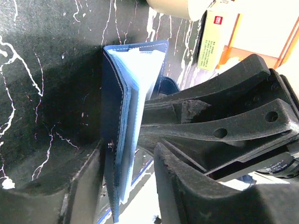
- For the cream-yellow block @ (210,35), what's the left/right correction for the gripper? Roughly is fine.
- 14 cm right.
